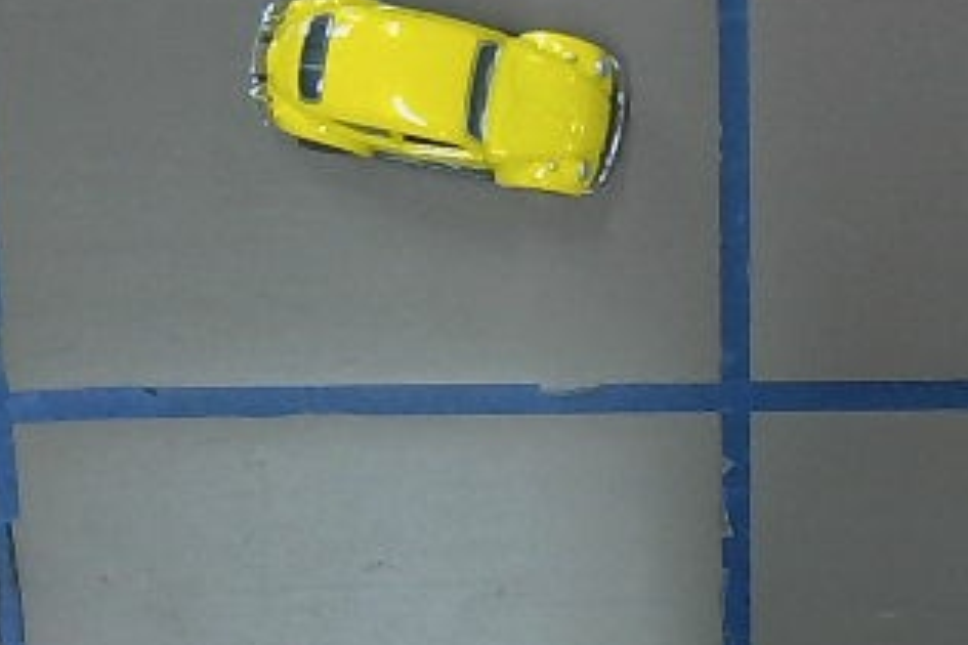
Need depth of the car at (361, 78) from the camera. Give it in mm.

435 mm

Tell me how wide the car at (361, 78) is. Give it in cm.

4.5 cm

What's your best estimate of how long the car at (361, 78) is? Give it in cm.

12.0 cm

